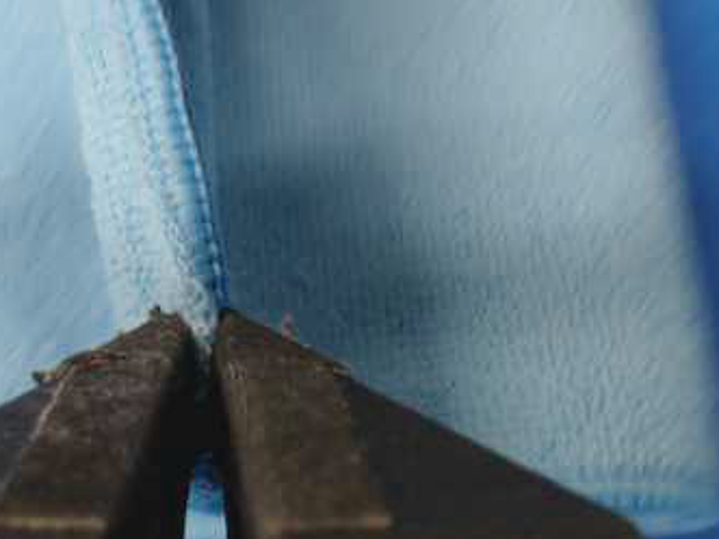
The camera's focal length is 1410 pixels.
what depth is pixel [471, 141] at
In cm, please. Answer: About 26.5 cm
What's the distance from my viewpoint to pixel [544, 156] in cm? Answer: About 26.5 cm
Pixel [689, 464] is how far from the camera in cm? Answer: About 24.9 cm
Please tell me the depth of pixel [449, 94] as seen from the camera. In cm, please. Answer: About 26.8 cm
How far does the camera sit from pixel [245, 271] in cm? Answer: About 25.2 cm
